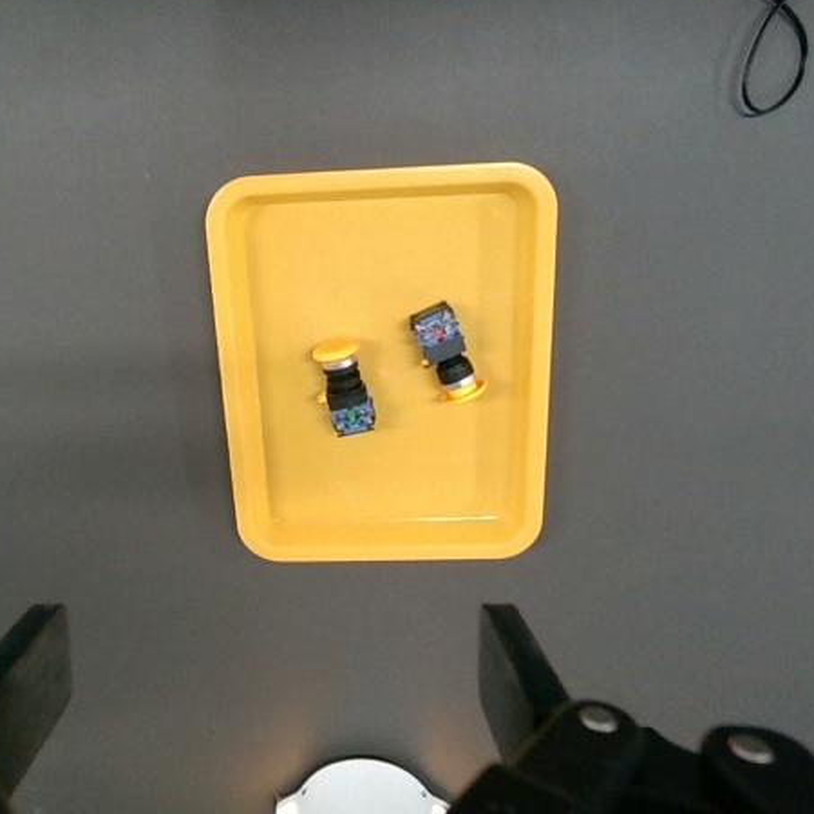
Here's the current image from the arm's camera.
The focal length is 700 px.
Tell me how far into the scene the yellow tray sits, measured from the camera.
22.4in
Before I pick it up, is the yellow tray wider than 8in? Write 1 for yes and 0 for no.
1
